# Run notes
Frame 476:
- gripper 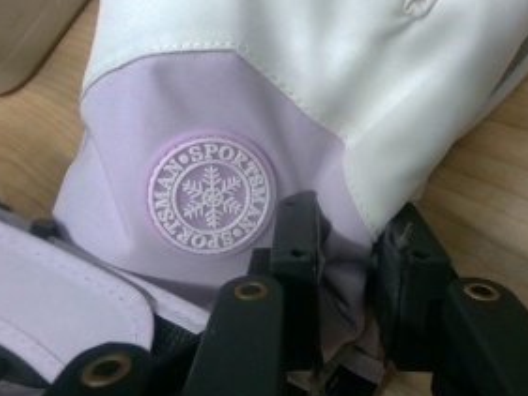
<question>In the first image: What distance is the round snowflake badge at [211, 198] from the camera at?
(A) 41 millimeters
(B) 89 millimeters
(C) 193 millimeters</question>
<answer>B</answer>
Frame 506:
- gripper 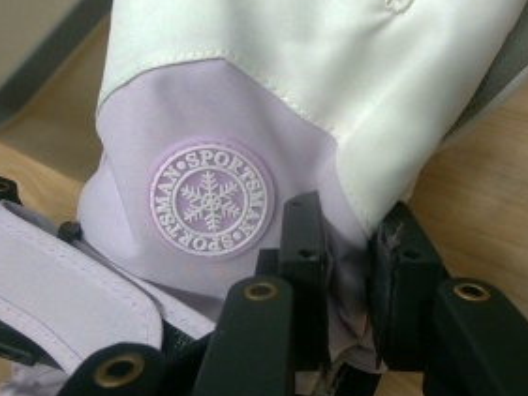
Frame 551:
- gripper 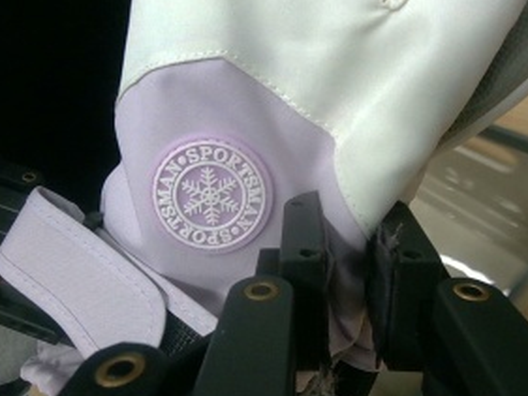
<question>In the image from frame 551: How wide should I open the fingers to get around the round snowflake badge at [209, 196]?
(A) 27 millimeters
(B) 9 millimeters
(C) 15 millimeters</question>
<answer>A</answer>
